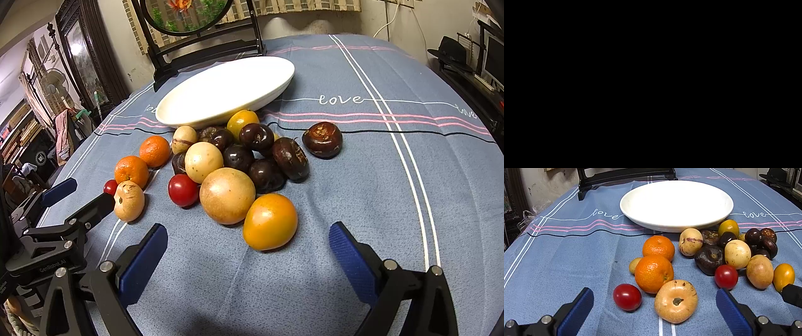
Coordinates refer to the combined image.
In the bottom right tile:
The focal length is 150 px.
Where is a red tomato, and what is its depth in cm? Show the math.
Location: (627, 296)
Edges: (613, 290), (641, 304)
Size in pixels = sqrt((641 - 613)^2 + (304 - 290)^2) = 31 px
Physical size ≈ 3.3 cm
Depth = focal length * physical size / size in pixels = 150 * 3.3 / 31 = 16.0 cm
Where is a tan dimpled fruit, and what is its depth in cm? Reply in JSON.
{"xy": [676, 301], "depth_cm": 14.0}
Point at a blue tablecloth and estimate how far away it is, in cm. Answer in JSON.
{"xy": [556, 261], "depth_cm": 22.3}
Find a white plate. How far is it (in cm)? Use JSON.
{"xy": [676, 208], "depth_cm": 33.7}
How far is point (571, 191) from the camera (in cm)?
51.8
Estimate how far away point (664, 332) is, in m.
0.135
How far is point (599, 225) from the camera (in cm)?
28.4
